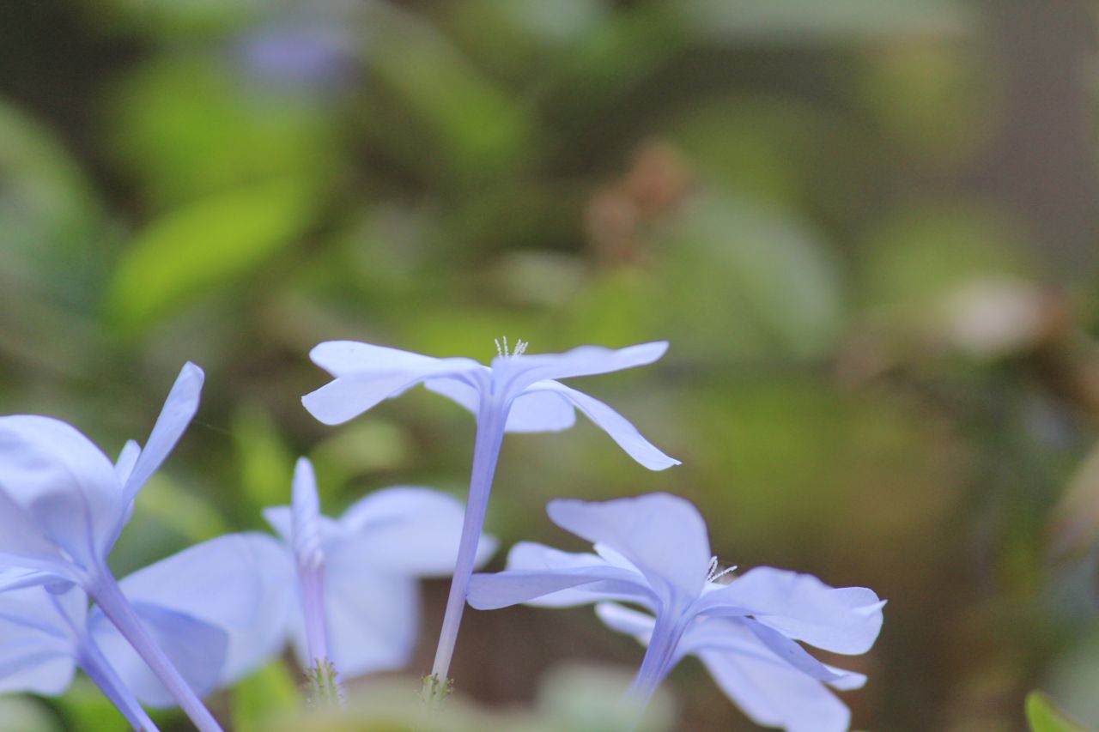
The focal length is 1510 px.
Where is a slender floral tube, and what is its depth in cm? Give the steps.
Location: (470, 529)
Edges: (440, 683), (490, 397)
Span in the image = √((490 − 440)² + (683 − 397)²) = 290 px
True span ≈ 2.7 cm
Distance from the camera = focal length × true span / span in the image = 1510 × 2.7 / 290 = 14.1 cm
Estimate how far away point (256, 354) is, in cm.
32.0
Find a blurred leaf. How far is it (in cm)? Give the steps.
Location: (204, 249)
Edges: (108, 305), (310, 189)
Span in the image = √((310 − 108)² + (305 − 189)²) = 233 px
True span ≈ 4.3 cm
Distance from the camera = focal length × true span / span in the image = 1510 × 4.3 / 233 = 27.9 cm
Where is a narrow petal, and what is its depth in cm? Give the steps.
Location: (801, 609)
Edges: (707, 594), (880, 625)
Span in the image = √((880 − 707)² + (625 − 594)²) = 176 px
True span ≈ 1.5 cm
Distance from the camera = focal length × true span / span in the image = 1510 × 1.5 / 176 = 12.9 cm
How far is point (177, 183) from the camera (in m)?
0.38
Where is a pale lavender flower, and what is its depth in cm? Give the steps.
Location: (494, 412)
Edges: (316, 415), (671, 458)
Span in the image = √((671 − 316)² + (458 − 415)²) = 358 px
True span ≈ 3.2 cm
Distance from the camera = focal length × true span / span in the image = 1510 × 3.2 / 358 = 13.5 cm
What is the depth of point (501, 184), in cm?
35.5
